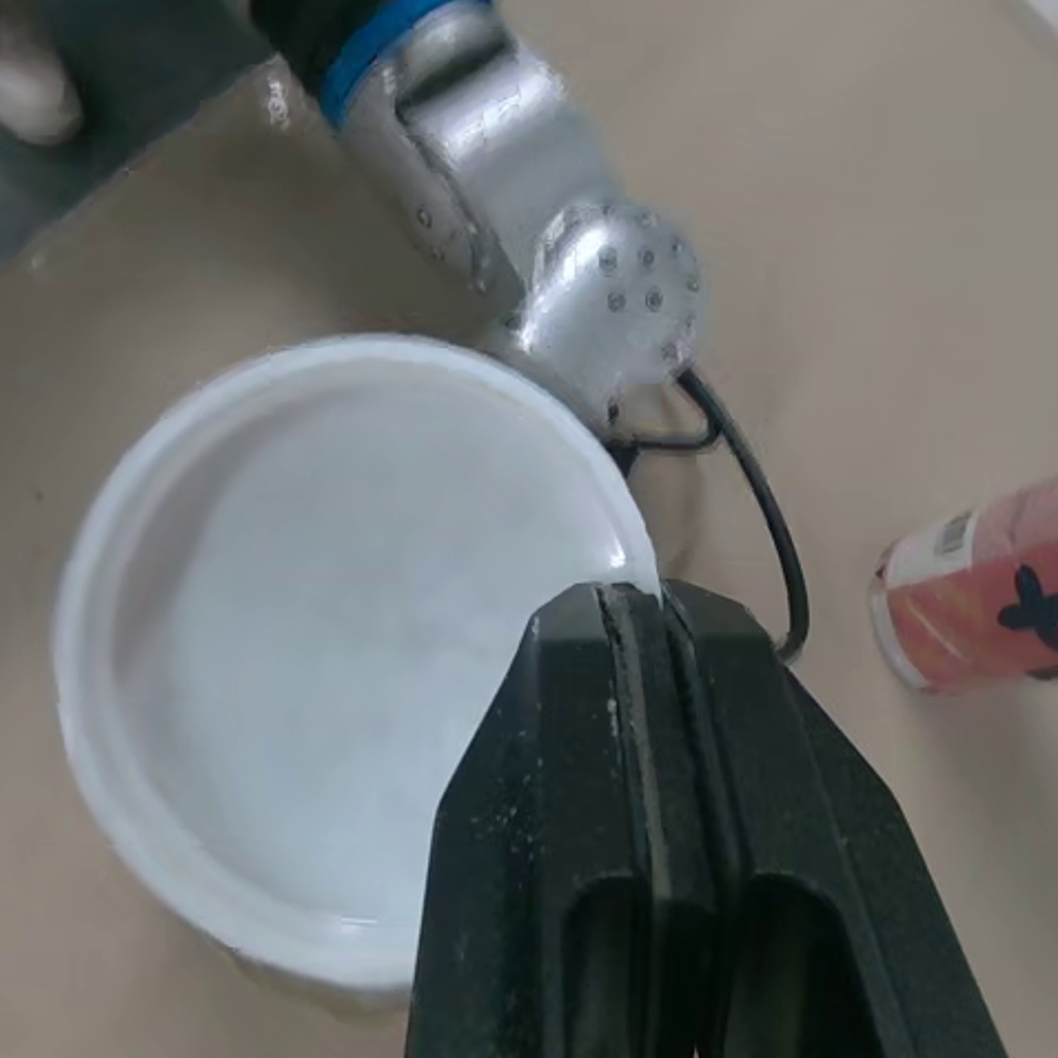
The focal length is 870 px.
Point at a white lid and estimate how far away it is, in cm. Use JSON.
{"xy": [311, 571], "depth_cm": 10.4}
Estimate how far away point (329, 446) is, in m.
0.103
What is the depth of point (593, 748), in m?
0.064
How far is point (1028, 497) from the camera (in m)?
0.286
